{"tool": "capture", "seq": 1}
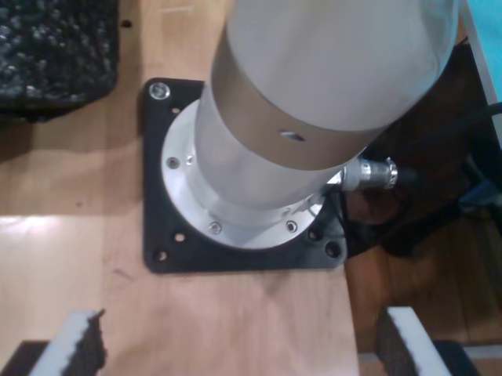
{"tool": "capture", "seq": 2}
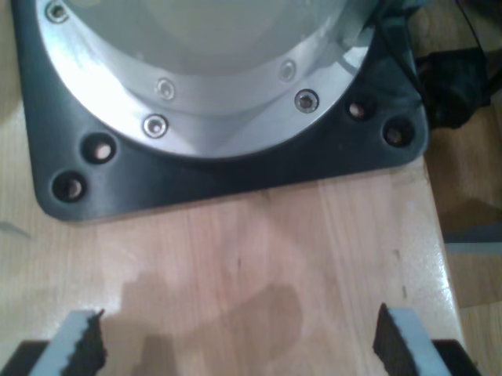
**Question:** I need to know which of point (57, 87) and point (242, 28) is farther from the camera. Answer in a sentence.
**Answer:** It would be point (57, 87).

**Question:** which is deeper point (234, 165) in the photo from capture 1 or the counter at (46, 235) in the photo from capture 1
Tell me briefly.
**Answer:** Probably the counter at (46, 235) in the photo from capture 1.

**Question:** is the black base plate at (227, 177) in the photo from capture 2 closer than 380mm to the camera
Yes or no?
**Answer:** Yes.

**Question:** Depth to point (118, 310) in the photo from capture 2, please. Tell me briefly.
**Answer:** 177mm or so.

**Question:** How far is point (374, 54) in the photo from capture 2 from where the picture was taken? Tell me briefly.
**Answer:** Somewhere near 168mm.

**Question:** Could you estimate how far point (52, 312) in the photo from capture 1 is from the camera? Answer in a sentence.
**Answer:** Point (52, 312) in the photo from capture 1 sits about 296mm away.

